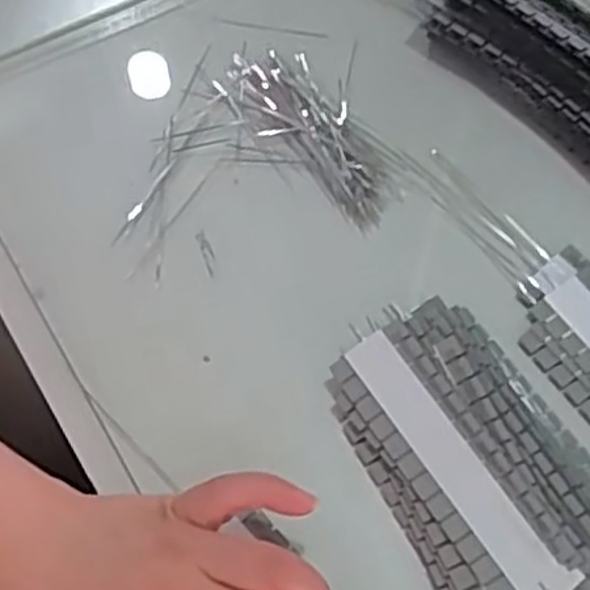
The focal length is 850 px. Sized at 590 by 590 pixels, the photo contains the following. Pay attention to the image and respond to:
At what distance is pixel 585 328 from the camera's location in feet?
1.317

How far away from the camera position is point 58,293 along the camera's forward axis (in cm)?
41.6

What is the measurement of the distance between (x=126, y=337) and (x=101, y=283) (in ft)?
0.098

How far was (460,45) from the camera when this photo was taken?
0.460 m

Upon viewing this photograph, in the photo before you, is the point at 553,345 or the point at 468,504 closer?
the point at 468,504

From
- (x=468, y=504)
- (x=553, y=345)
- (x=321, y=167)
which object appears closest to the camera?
(x=468, y=504)

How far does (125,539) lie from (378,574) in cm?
11.1

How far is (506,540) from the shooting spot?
346mm

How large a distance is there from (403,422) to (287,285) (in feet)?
0.295

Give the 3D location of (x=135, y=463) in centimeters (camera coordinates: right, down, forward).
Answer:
(-7.1, 7.6, 38.2)

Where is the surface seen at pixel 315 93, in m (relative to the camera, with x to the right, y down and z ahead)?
(0.011, -0.107, 0.461)

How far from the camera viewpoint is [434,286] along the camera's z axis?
16.31 inches

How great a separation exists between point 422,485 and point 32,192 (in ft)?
0.803

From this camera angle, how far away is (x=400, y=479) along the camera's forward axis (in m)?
0.368

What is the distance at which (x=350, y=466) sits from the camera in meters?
0.381

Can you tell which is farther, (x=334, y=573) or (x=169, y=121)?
(x=169, y=121)

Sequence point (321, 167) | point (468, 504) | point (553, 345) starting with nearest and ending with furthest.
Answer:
point (468, 504), point (553, 345), point (321, 167)

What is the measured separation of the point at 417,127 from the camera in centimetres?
46.5

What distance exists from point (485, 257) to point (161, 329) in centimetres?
16.4

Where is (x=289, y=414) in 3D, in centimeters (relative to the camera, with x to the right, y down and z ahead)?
(-0.3, 5.5, 39.2)

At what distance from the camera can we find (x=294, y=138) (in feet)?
1.471

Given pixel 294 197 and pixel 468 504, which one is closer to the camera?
pixel 468 504

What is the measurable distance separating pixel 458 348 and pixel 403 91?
0.541 ft
